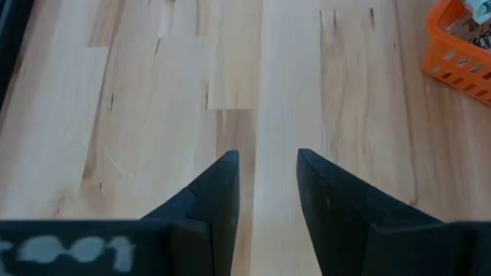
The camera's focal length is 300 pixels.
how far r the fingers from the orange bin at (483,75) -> 13.2 centimetres
